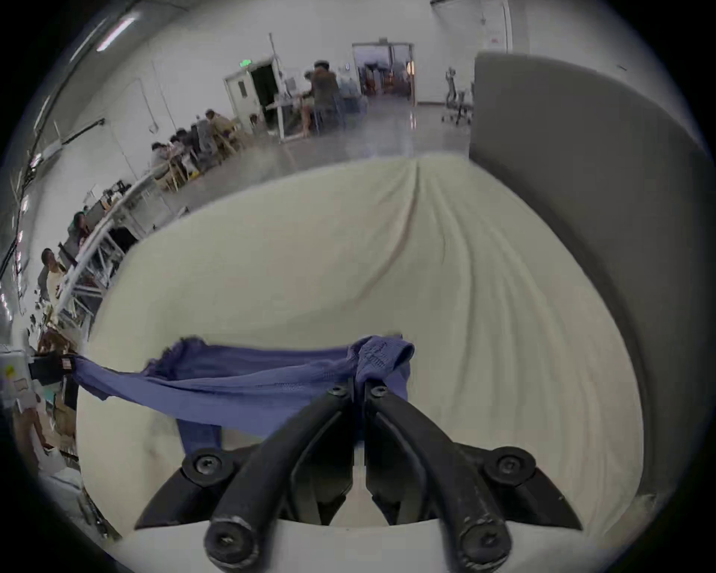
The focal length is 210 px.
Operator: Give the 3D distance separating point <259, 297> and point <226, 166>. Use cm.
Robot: The distance is about 407.7 centimeters.
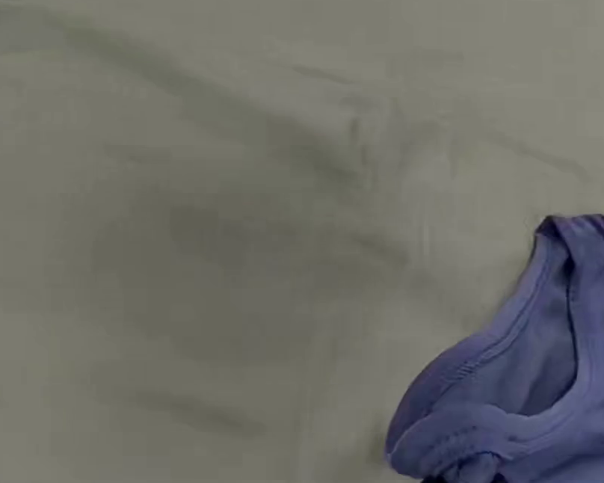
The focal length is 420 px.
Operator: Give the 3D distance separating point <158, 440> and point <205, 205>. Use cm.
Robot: The distance is about 11.2 centimeters.
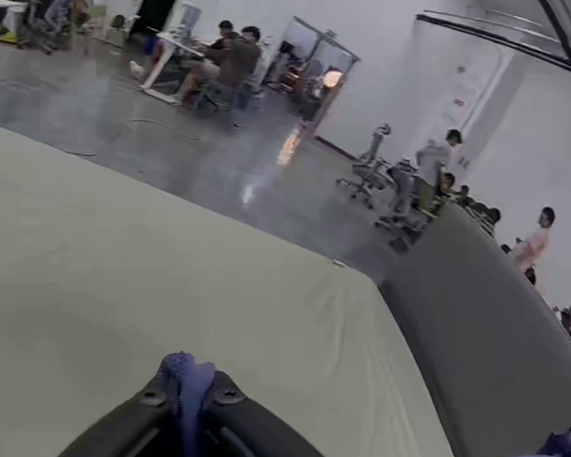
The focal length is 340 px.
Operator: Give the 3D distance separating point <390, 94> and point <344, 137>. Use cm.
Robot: The distance is about 149.8 centimeters.
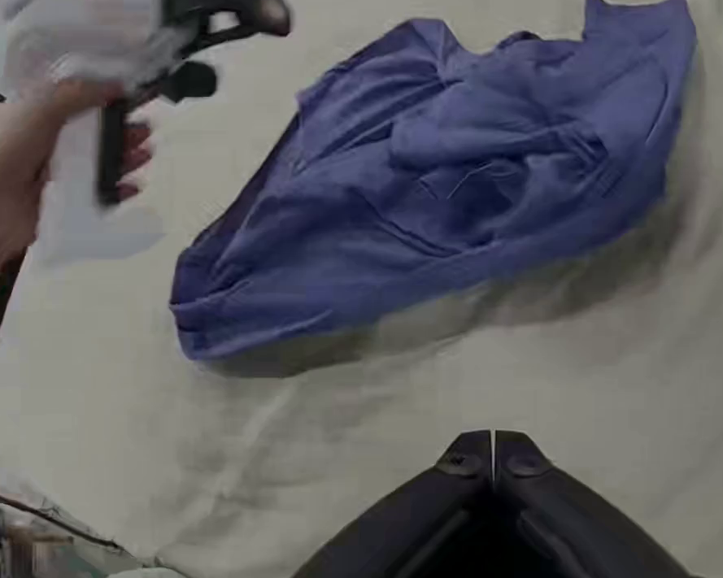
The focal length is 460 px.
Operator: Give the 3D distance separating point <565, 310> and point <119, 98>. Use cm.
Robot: The distance is about 30.7 centimeters.
